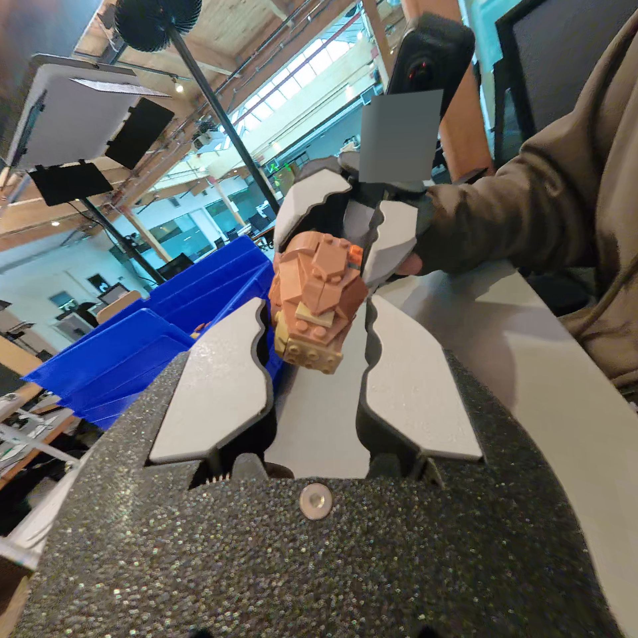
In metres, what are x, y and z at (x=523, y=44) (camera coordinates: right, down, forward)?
(0.416, -0.560, 0.545)

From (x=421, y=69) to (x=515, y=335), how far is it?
0.21m

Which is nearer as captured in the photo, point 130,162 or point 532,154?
point 532,154

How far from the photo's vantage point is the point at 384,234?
15.4 centimetres

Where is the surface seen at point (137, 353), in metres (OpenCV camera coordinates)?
(-0.184, 0.034, 0.271)

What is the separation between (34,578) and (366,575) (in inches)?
2.15

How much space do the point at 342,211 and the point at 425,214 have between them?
5.8 centimetres

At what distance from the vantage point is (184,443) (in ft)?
0.21

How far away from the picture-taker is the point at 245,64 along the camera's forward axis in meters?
4.86

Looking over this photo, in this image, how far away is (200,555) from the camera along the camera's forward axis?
0.04 m

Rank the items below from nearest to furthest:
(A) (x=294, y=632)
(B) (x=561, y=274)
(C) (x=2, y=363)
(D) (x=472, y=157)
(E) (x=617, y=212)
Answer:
(A) (x=294, y=632)
(E) (x=617, y=212)
(B) (x=561, y=274)
(C) (x=2, y=363)
(D) (x=472, y=157)

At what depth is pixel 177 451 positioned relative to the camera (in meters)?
0.06

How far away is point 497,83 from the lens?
1.20 metres

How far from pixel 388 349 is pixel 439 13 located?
1.73m

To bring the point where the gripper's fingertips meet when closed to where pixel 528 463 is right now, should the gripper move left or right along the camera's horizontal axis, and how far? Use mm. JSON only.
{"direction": "right", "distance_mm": 47}

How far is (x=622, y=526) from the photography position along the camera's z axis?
125 millimetres

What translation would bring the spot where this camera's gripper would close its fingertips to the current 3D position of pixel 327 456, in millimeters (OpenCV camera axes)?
(8, 131, 93)

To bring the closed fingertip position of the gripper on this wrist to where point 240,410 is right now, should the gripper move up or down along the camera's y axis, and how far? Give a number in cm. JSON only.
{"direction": "down", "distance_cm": 3.4}

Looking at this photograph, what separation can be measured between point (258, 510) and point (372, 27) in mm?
6396

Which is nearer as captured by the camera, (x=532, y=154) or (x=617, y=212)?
(x=617, y=212)

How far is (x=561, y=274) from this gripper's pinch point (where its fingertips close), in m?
0.43

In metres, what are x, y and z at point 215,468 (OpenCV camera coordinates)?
(-0.025, 0.035, 0.063)

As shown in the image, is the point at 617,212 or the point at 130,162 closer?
the point at 617,212

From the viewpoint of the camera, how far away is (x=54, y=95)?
1.523 feet

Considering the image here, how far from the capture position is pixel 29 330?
490.6 centimetres

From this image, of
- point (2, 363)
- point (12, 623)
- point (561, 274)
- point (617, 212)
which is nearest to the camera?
point (617, 212)

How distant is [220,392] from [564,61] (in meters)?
0.86
